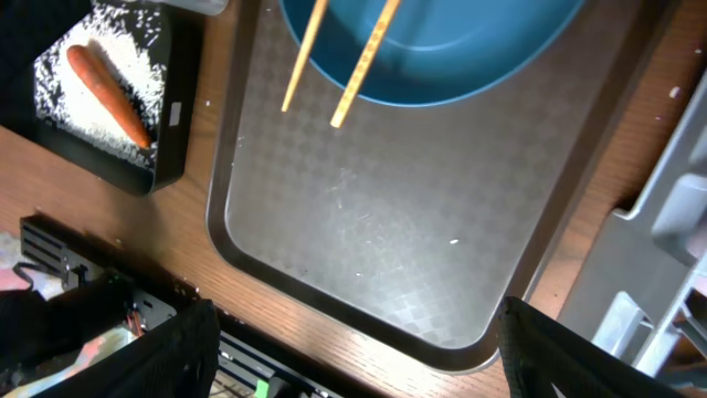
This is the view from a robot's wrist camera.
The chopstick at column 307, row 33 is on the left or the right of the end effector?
left

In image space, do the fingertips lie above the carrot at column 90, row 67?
no

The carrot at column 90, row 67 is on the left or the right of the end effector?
left

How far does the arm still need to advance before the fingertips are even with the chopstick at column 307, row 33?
0.193 meters

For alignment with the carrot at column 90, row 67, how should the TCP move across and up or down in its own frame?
0.276 meters to the left, then 0.040 meters up

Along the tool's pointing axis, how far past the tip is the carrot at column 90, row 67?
0.322 meters

